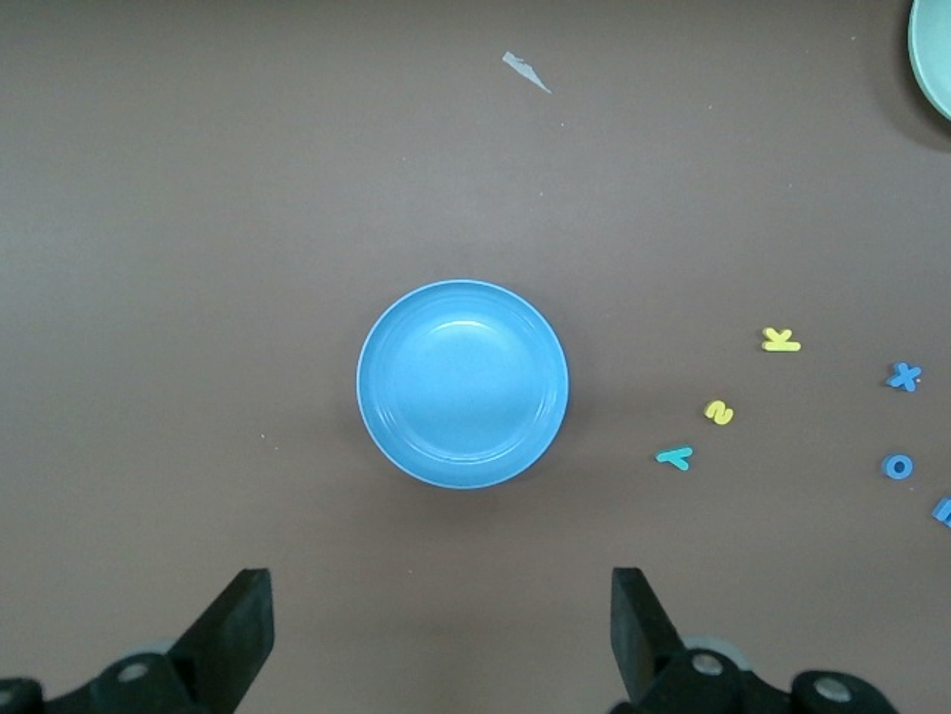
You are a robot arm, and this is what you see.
[INFO] range the blue plate located at (461, 371) to the blue cross located at (907, 372): 42.9 centimeters
[INFO] the blue plate located at (461, 371) camera depth: 55.5 centimeters
[INFO] estimated depth of the blue cross located at (907, 372): 54.8 centimeters
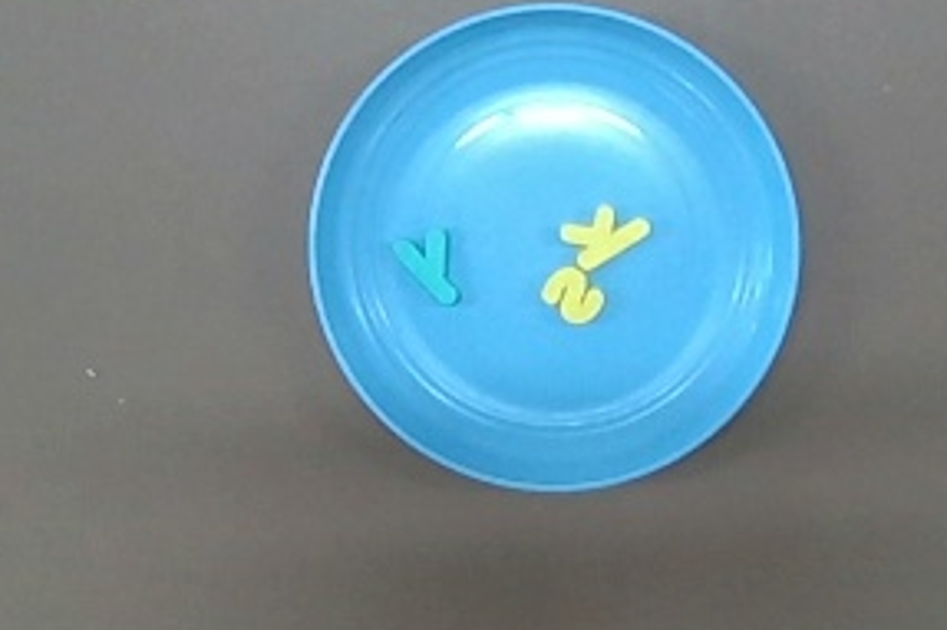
[INFO] the blue plate located at (555, 216) camera depth: 53.2 centimeters
